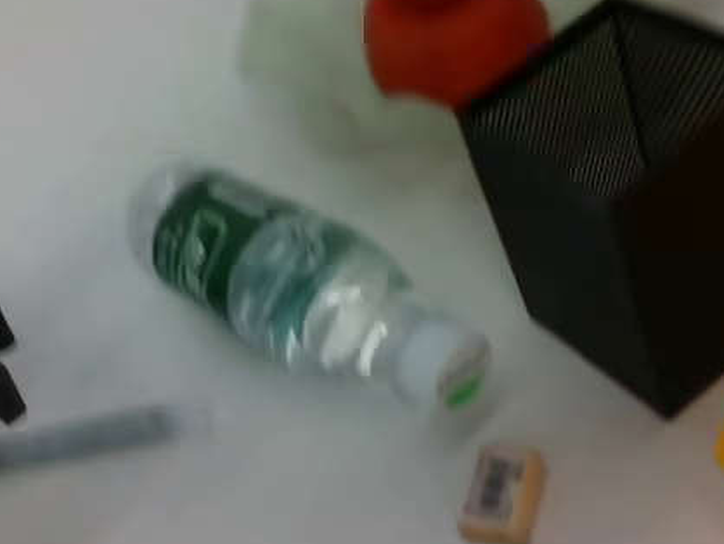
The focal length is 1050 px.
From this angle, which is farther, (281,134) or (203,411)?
(281,134)

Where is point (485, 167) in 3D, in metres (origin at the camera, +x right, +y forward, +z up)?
(0.040, 0.344, 0.034)

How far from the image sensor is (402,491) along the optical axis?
0.370 m

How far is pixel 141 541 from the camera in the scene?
1.278 feet

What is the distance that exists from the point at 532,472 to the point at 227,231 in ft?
0.484

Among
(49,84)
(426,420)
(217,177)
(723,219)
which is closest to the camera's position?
(723,219)

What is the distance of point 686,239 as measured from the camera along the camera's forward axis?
1.038 feet

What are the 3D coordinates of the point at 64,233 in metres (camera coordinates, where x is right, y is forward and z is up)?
(-0.150, 0.525, 0.020)

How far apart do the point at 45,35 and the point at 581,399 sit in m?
0.451

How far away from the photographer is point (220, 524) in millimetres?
384

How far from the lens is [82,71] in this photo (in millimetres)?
623

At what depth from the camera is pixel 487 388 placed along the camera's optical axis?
0.387m

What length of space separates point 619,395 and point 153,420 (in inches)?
7.17

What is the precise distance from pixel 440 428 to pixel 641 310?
0.093 m

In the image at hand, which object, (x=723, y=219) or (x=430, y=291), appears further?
(x=430, y=291)

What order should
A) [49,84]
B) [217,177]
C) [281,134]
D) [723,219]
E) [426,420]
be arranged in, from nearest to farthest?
[723,219] → [426,420] → [217,177] → [281,134] → [49,84]

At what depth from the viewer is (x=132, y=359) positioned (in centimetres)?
45.2

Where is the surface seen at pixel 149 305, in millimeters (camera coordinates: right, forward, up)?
(-96, 470, -15)

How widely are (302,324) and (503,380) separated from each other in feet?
0.250

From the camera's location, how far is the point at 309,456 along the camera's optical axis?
391mm

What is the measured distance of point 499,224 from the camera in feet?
1.209

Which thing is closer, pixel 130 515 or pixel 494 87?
pixel 494 87

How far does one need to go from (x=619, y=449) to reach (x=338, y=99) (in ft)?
0.772
